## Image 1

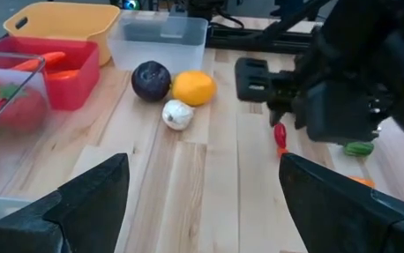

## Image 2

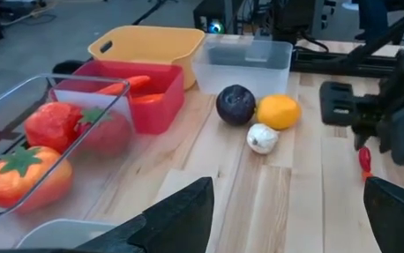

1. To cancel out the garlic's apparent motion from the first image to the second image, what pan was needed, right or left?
Right.
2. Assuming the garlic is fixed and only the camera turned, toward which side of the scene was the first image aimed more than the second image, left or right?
Right.
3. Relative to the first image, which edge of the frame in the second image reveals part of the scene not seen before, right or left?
Left.
